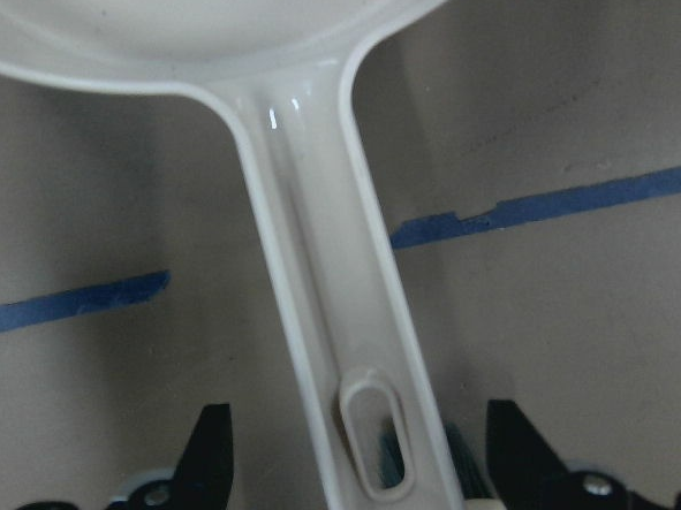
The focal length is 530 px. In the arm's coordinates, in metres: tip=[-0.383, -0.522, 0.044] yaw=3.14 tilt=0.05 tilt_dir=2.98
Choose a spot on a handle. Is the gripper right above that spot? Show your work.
Handle: pixel (354, 349)
Going straight down, the gripper lands at: (356, 427)
Offset right in the picture ≈ -0.003 m
Offset up in the picture ≈ 0.031 m
Picture right, in the arm's axes = (cos(yaw), sin(yaw)) = (cos(3.14), sin(3.14)) = (-1.000, 0.002)
Picture up, in the arm's axes = (-sin(yaw), cos(yaw)) = (-0.002, -1.000)
Move = offset right × picture right + offset up × picture up = -0.003 × (-1.000, 0.002) + 0.031 × (-0.002, -1.000) = (0.003, -0.031) m
Target = tip + move = (-0.383, -0.522) + (0.003, -0.031) = (-0.380, -0.553) m
Distance to move = √(0.003² + (-0.031)²) = 0.031 m
Lined up (within 0.02 m)? 0.031 ≥ 0.02, so no
